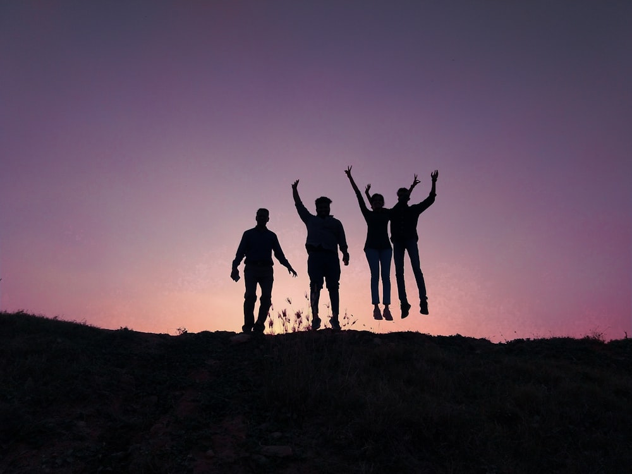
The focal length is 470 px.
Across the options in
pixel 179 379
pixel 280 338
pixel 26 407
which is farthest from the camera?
pixel 280 338

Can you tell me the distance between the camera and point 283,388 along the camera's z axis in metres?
6.02

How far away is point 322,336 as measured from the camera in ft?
27.6

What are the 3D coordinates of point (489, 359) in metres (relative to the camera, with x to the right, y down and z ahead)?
(3.02, 2.14, 8.20)

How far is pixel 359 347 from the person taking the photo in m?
8.08

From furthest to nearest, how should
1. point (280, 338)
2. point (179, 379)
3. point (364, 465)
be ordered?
point (280, 338), point (179, 379), point (364, 465)

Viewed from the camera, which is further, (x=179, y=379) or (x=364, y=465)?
(x=179, y=379)

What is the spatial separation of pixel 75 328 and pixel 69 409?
3.83 meters

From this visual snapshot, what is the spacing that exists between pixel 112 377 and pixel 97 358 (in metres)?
0.94

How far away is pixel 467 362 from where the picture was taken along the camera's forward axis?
310 inches

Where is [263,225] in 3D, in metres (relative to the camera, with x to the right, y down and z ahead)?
(-1.06, -0.24, 9.55)

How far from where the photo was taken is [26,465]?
4570 millimetres

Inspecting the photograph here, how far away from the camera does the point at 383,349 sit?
7762 millimetres

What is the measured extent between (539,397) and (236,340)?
193 inches

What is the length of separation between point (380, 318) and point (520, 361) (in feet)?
8.19

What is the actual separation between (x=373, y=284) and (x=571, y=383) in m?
3.57

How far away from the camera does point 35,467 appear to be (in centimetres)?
452

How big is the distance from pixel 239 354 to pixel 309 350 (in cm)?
117

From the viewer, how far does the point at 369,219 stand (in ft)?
29.9

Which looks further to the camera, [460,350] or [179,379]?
[460,350]

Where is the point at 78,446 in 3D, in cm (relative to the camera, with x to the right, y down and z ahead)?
(-248, 219, 492)

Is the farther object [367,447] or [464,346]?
[464,346]

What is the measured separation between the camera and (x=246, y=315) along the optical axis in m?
9.30
